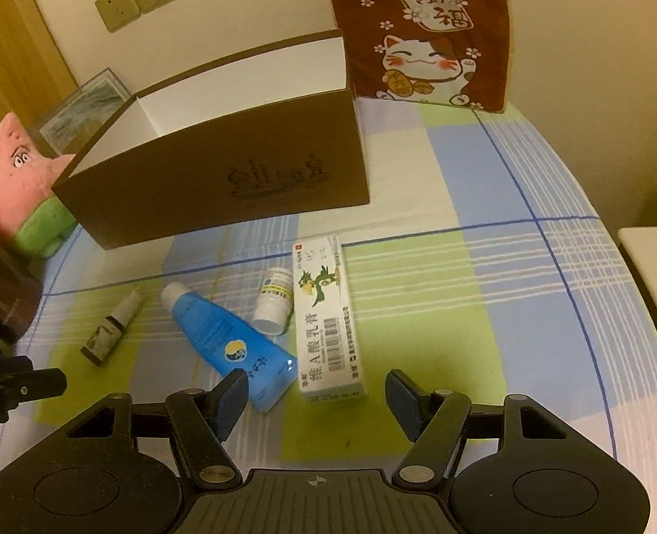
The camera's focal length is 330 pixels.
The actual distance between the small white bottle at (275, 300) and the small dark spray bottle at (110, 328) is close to 171 mm.
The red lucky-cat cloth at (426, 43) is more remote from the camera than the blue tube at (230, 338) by 118 mm.
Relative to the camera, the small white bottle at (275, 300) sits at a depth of 245 mm.
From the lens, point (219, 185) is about 301 mm away.
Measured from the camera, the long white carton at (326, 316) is 223 mm away.
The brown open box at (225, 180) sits 295 mm from the camera.
